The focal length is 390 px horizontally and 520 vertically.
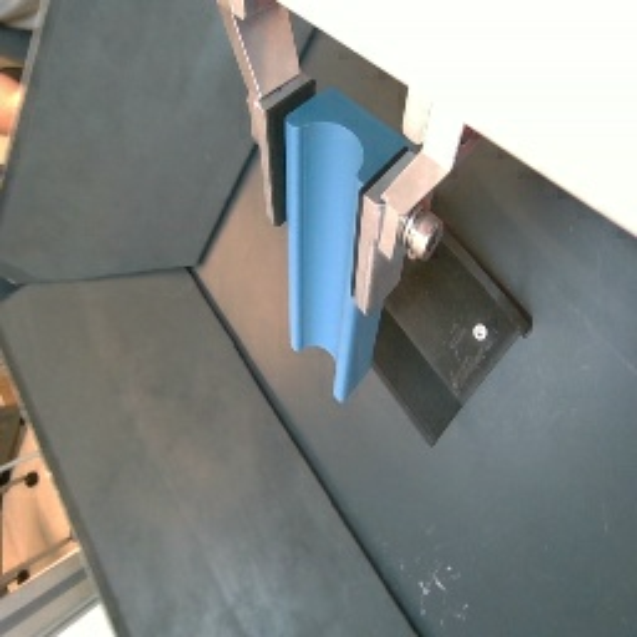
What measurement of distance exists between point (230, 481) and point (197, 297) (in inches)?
6.65

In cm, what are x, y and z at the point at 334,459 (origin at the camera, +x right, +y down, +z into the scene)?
(2.4, 10.9, 40.0)

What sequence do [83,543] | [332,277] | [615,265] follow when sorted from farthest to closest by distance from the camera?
1. [83,543]
2. [615,265]
3. [332,277]

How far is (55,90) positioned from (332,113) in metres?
0.37

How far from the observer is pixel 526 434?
0.31 meters

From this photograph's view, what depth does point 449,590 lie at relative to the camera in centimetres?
35.0

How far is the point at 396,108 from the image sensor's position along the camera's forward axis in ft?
1.15

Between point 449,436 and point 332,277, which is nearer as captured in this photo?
point 332,277

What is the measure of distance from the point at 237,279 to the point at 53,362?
8.41 inches

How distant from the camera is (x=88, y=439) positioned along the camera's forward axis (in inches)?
15.77

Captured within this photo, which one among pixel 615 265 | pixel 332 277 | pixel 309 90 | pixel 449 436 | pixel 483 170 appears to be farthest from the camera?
pixel 449 436

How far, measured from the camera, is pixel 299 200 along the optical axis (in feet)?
0.48

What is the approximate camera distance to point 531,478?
313 millimetres

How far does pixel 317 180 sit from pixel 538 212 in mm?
238

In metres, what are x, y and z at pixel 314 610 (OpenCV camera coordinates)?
(0.003, 0.204, 0.358)

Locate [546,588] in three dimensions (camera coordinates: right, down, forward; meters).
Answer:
(0.190, 0.164, 0.312)

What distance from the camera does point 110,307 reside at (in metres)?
0.46

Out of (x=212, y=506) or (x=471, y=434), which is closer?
(x=471, y=434)

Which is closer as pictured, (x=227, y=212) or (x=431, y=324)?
(x=431, y=324)

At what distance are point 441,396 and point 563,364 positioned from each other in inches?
3.67

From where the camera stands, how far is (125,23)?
1.183ft

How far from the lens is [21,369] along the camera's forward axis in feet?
1.38

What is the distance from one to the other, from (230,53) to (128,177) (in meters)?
0.15
